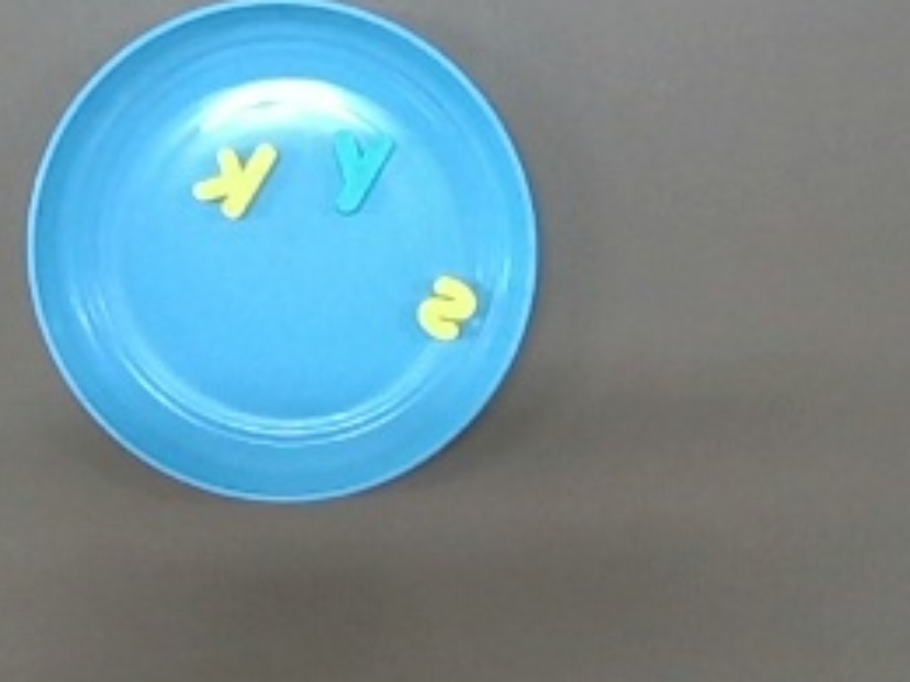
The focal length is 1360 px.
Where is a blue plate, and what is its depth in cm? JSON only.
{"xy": [169, 372], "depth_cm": 54.6}
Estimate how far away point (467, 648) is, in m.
0.566
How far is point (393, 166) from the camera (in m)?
0.540
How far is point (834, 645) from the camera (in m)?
0.564
